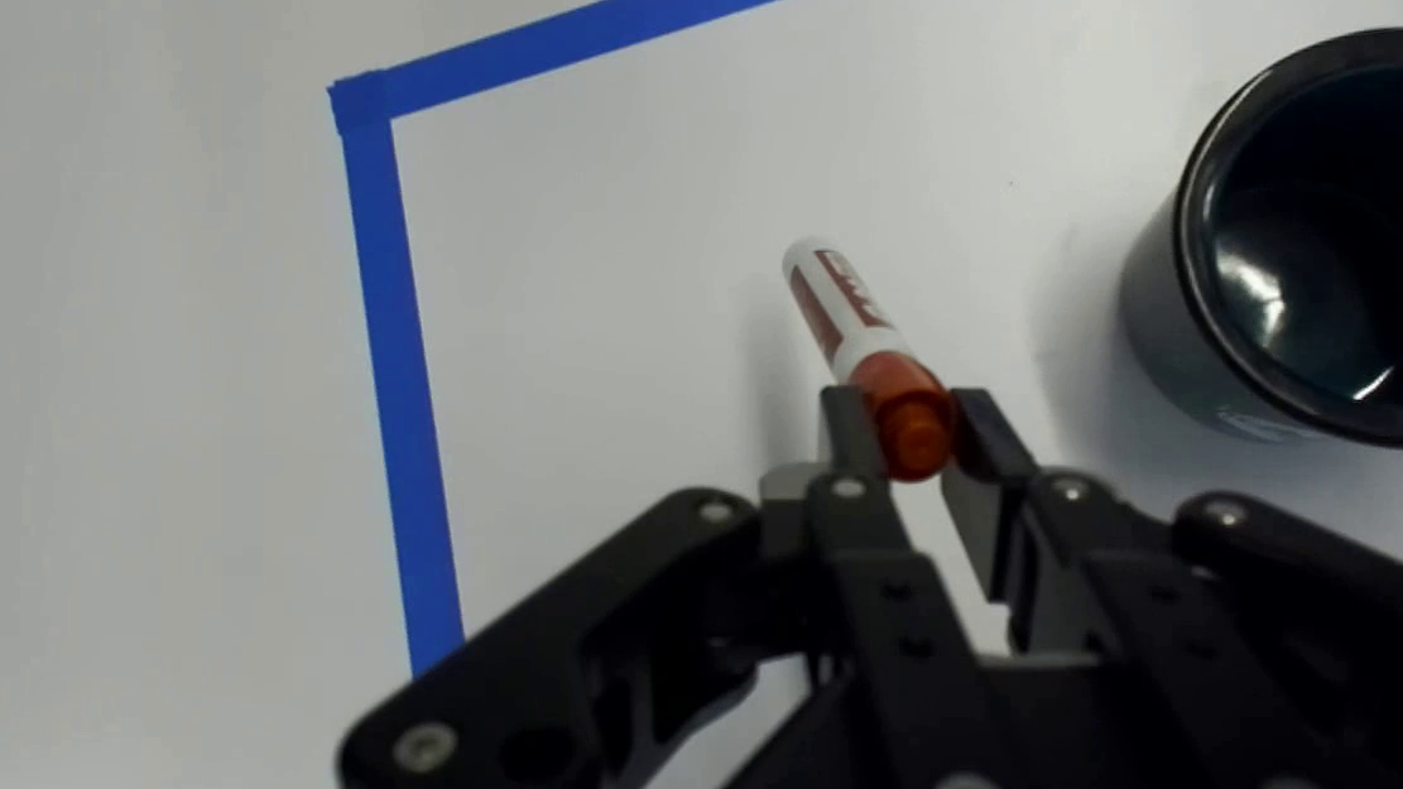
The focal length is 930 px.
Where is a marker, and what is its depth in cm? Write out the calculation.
Pixel: (870, 360)
Opposite edges: (834, 376), (902, 337)
Size in pixels = sqrt((902 - 834)**2 + (376 - 337)**2) = 78 px
Real size ~ 1.6 cm
Depth = focal length * real size / size in pixels = 930 * 1.6 / 78 = 19.1 cm
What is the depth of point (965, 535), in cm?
15.9
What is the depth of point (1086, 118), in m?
0.332
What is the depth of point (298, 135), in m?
0.405
